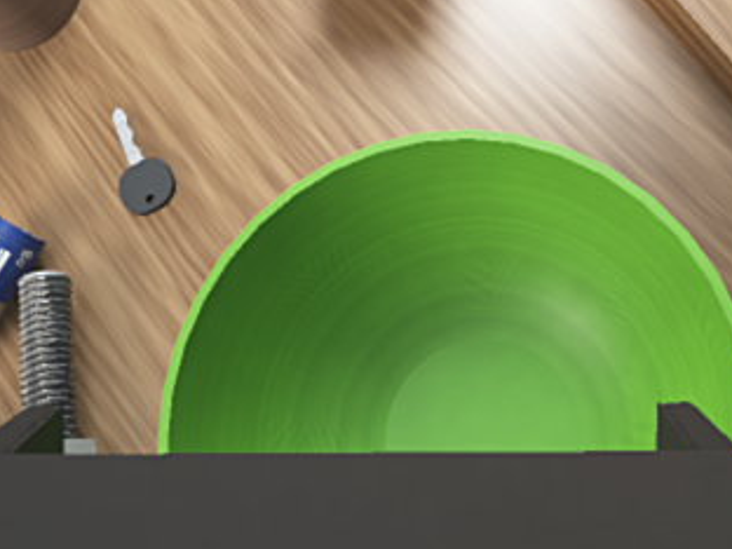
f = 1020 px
I'd like the distance from the camera to point (x=83, y=172). (Unit: millimeters) A rough figure will do. Number only.
=> 434
I'd like the distance from the camera to the bowl @ (x=458, y=313). (Unit: millimeters) A rough figure will do. Number only.
=> 367
I'd like the distance from the camera to the key @ (x=141, y=174). (Unit: millimeters) A rough figure will do. Number only.
=> 422
I'd like the distance from the camera to point (x=707, y=50). (Unit: millimeters) A rough figure will do. Number only.
=> 353
I'd like the distance from the camera to the bolt @ (x=50, y=350). (Unit: millimeters) A rough figure will do. Number only.
=> 391
I'd like the distance from the camera to point (x=557, y=343). (Unit: millimeters) A rough figure will do. Number only.
=> 355
how far the key @ (x=141, y=174) from the bowl @ (x=458, y=313)
(Unit: millimeters) A rough figure will do. Number only.
=> 147
I'd like to know which is nearer the camera: point (x=472, y=242) or point (x=156, y=167).
=> point (x=472, y=242)
